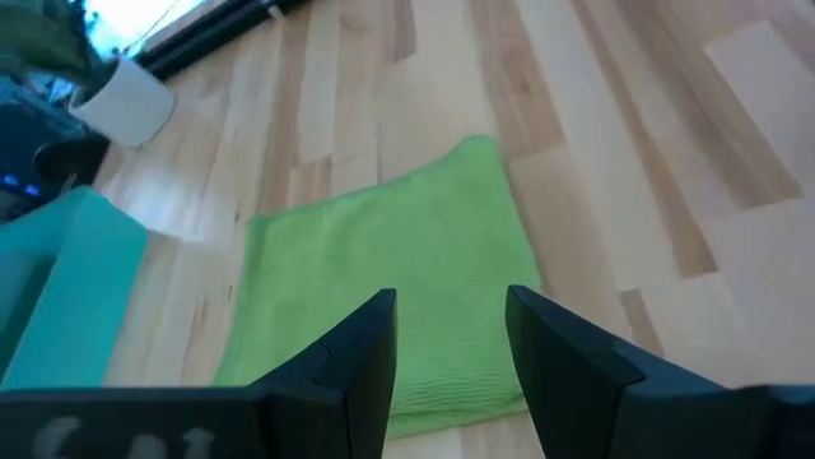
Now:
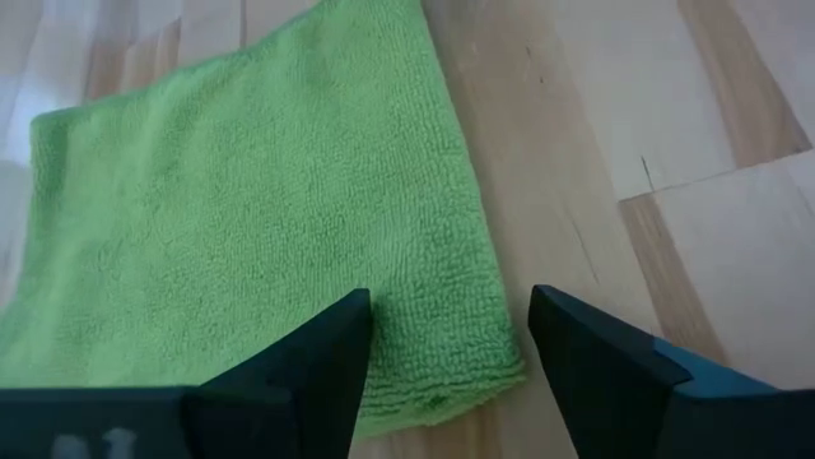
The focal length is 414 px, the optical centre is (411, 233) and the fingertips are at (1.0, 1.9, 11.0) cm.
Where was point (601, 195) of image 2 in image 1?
[608, 289]
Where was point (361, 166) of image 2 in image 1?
[469, 266]
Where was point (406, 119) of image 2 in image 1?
[497, 240]
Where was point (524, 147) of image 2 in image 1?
[565, 258]
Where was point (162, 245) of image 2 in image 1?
[334, 306]
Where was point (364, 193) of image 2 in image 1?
[471, 283]
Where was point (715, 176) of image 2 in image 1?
[671, 282]
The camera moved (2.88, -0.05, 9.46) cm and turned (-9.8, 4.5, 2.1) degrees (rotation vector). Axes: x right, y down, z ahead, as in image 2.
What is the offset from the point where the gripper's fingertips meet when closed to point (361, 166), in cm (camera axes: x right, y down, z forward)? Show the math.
In image 1: (469, 266)
Lens distortion: small
Corrected for the turn = (469, 266) rotated by (9.8, -4.5, -2.1) degrees = (436, 193)
Disparity in x = 436 - 361 = 75 px
Pixels from centre = 436 - 411 = 25 px
Depth = (focal length * move right - pixels from centre * move ahead) / disparity = (414 * 2.88 - 25 * 9.46) / 75 = (1192.32 - 236.5) / 75 = 955.82 / 75 = 12.7 cm
Right of the camera = (x - centre x) * depth / focal length = (361 - 411) * 12.7 / 414 = -1.5 cm
Down from the camera = (y - centre y) * depth / focal length = (166 - 233) * 12.7 / 414 = -2.1 cm
From the fingertips = (right, down, depth) - fingertips = (-1.5, -2.1, 12.7) - (1.0, 1.9, 11.0) = (-2.5, -4.0, 1.7) cm
Between the fingers? no
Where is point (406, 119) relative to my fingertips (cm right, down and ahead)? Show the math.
In image 1: (497, 240)
Lens distortion: small
Corrected for the turn = (497, 240) rotated by (9.8, -4.5, -2.1) degrees = (463, 166)
Disparity in x = 463 - 406 = 57 px
Pixels from centre = 463 - 411 = 52 px
Depth = (focal length * move right - pixels from centre * move ahead) / disparity = (414 * 2.88 - 52 * 9.46) / 57 = (1192.32 - 491.92) / 57 = 700.4 / 57 = 12.3 cm
Right of the camera = (x - centre x) * depth / focal length = (406 - 411) * 12.3 / 414 = -0.1 cm
Down from the camera = (y - centre y) * depth / focal length = (119 - 233) * 12.3 / 414 = -3.4 cm
From the fingertips = (right, down, depth) - fingertips = (-0.1, -3.4, 12.3) - (1.0, 1.9, 11.0) = (-1.1, -5.3, 1.3) cm
Between the fingers? no
